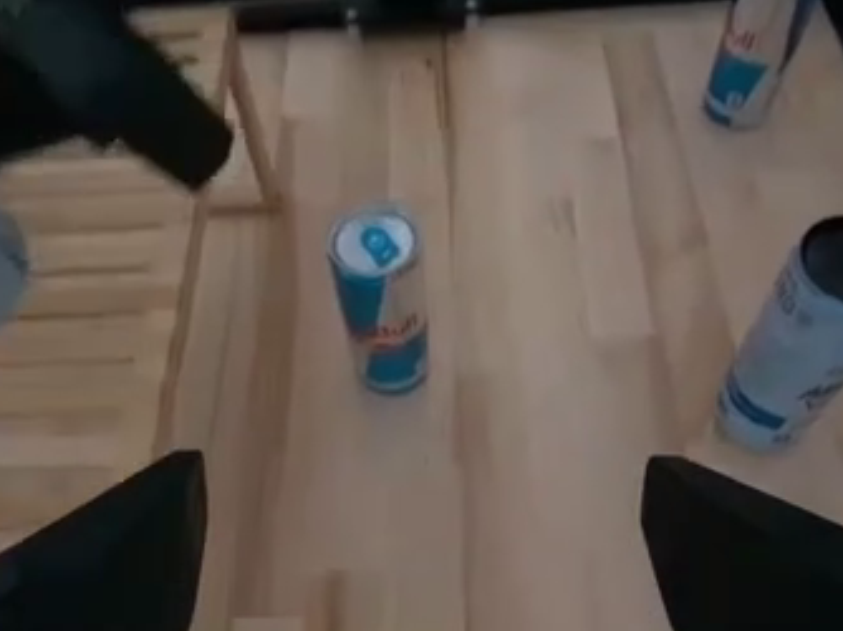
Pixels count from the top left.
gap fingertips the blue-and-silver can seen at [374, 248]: 0.345 m
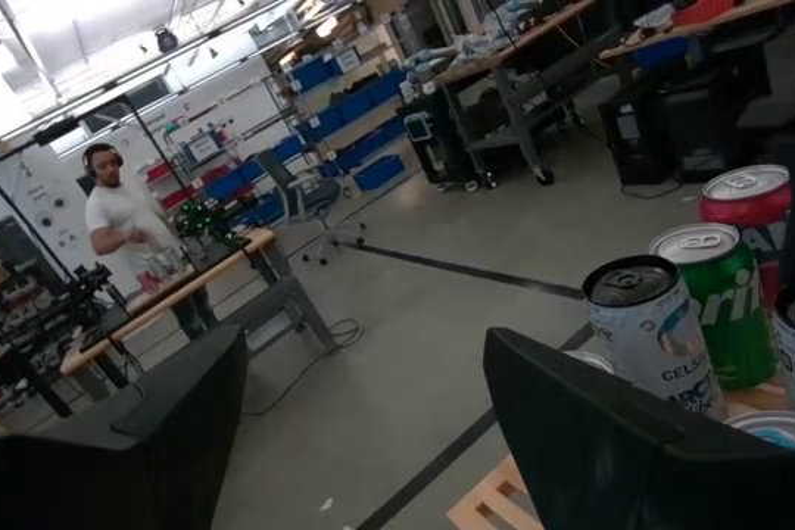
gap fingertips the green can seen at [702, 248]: 0.342 m
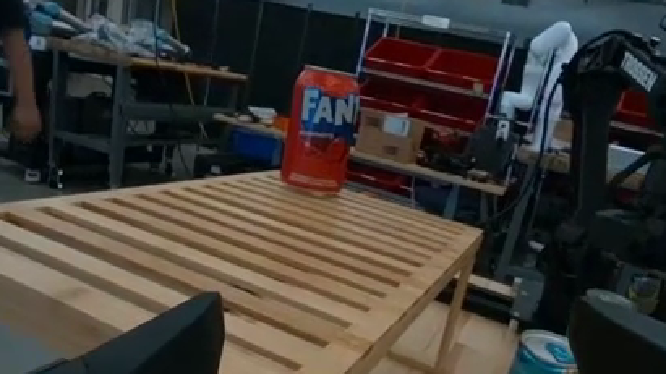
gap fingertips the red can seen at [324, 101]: 0.417 m
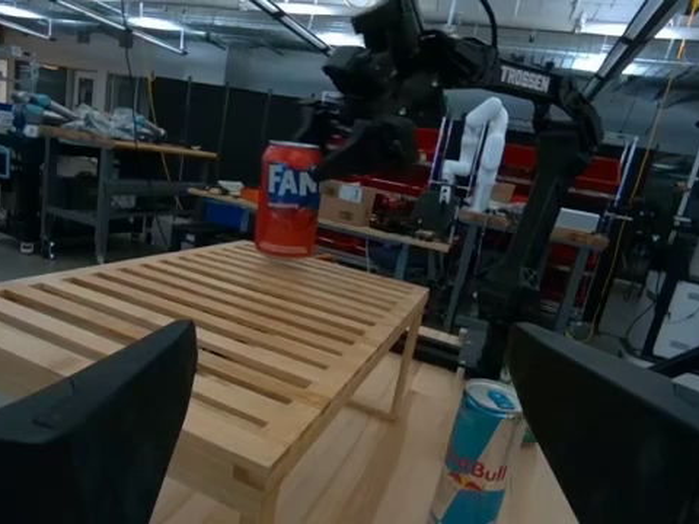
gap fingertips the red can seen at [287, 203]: 0.404 m
